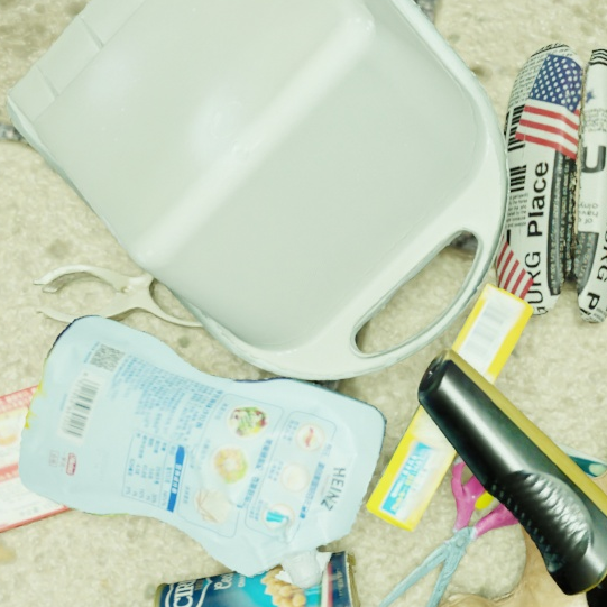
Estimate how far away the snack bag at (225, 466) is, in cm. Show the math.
Edges: (31, 401), (360, 510)
Physical size ~ 18.9 cm
Size in the image = sqrt((360 - 31)**2 + (510 - 401)**2) = 347 px
Focal length ~ 1030 px
Distance = focal length * physical size / size in the image = 1030 * 18.9 / 347 = 56.1 cm
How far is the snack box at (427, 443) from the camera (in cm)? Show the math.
Edges: (511, 293), (388, 522)
Physical size ~ 14.9 cm
Size in the image = sqrt((511 - 388)**2 + (522 - 293)**2) = 260 px
Distance = focal length * physical size / size in the image = 1030 * 14.9 / 260 = 59.0 cm
